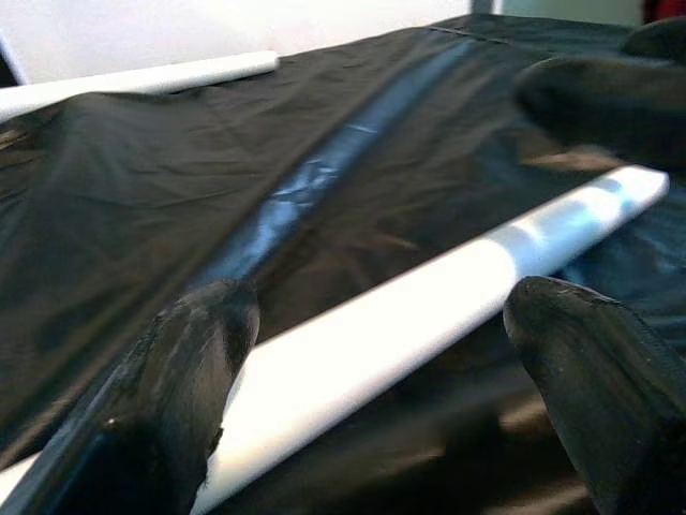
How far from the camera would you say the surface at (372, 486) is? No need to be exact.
5 inches
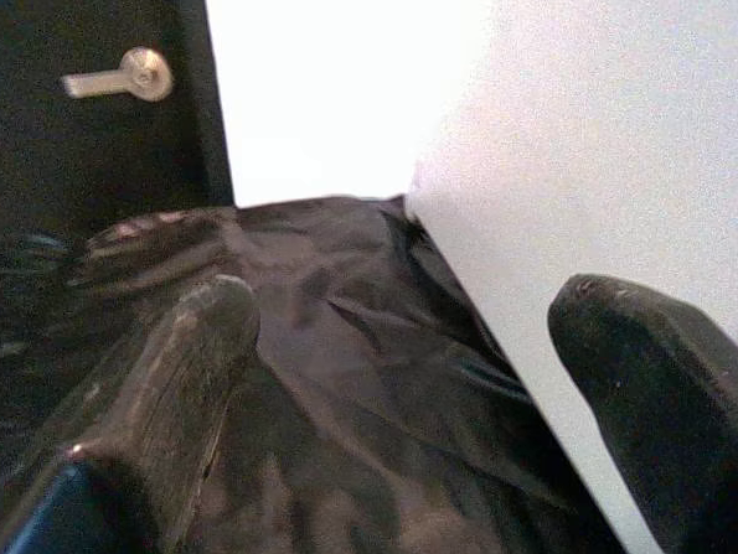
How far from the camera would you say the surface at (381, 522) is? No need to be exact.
8 inches
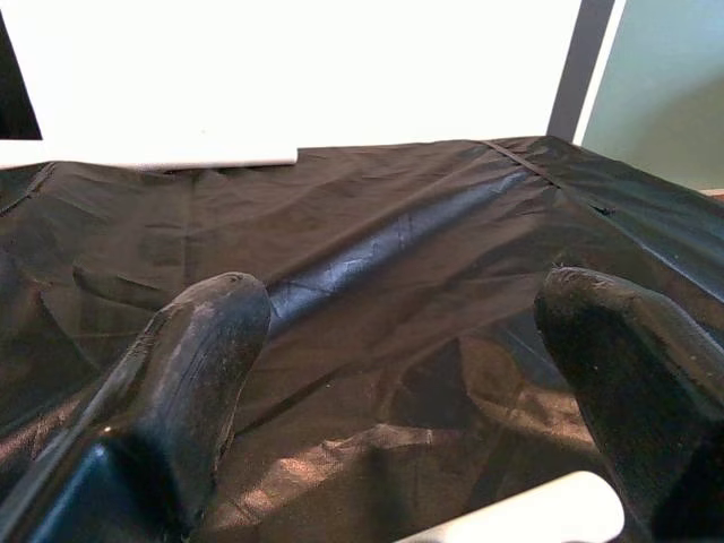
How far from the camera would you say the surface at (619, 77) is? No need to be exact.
34 inches
